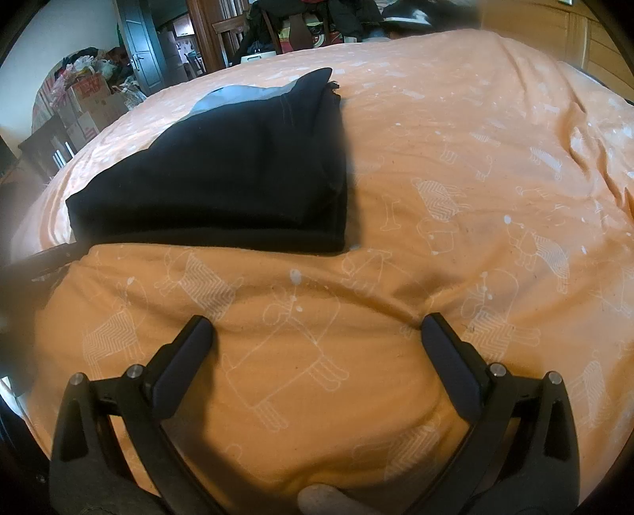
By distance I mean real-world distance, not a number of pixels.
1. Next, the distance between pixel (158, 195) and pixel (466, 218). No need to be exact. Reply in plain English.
The segment joining pixel (158, 195) and pixel (466, 218) has a length of 19 cm.
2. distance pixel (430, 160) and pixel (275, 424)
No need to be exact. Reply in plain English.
The 3D distance between pixel (430, 160) and pixel (275, 424) comes to 19 cm.
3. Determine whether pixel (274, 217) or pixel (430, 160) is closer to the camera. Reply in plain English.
Of the two, pixel (274, 217) and pixel (430, 160), the one nearest the camera is pixel (274, 217).
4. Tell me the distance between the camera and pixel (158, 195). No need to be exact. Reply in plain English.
The image puts pixel (158, 195) at a depth of 13 cm.
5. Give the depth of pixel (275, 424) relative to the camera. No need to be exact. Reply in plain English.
Pixel (275, 424) appears at a camera distance of 8 cm.
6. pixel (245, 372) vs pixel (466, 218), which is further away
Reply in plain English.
In this photo, of pixel (245, 372) and pixel (466, 218), the more distant one is pixel (466, 218).
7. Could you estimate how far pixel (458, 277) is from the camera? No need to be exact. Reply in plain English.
In camera coordinates, pixel (458, 277) has a depth of 10 cm.
